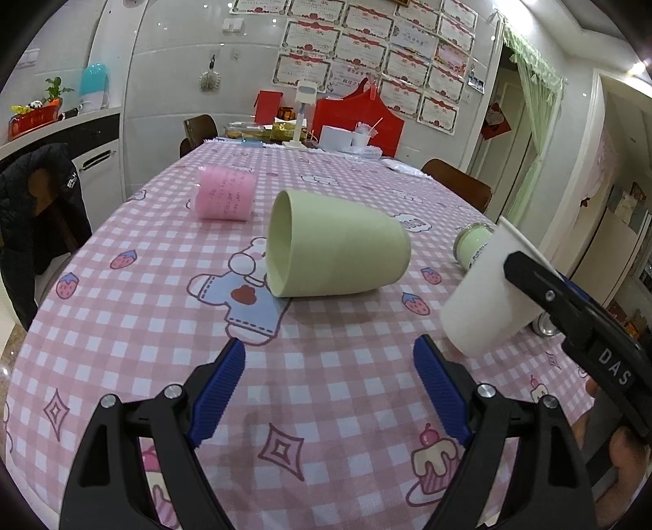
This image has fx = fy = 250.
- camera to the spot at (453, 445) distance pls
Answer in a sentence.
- Its depth is about 11.6 cm.
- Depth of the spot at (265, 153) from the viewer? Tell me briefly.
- 59.6 cm from the camera.
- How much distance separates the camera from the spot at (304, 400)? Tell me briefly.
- Looks like 12.9 cm.
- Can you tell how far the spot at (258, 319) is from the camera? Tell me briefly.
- Depth: 17.0 cm.
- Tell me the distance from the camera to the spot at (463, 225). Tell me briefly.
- 48.2 cm, roughly.
